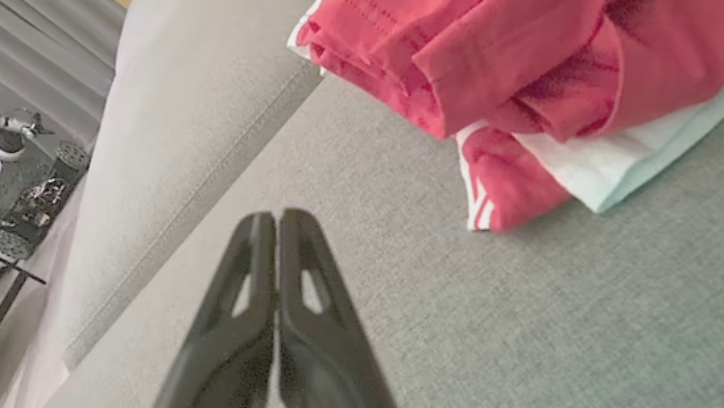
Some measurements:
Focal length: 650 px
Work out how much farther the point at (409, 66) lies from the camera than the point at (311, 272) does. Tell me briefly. Around 0.4 ft deeper.
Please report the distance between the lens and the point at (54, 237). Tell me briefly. Around 9.9 ft.
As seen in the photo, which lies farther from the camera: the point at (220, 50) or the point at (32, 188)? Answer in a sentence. The point at (32, 188) is further.
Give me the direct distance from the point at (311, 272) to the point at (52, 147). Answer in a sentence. It's about 11.9 ft.
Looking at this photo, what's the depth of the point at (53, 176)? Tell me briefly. 10.8 ft or so.
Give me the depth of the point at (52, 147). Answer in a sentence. It's 10.9 ft away.
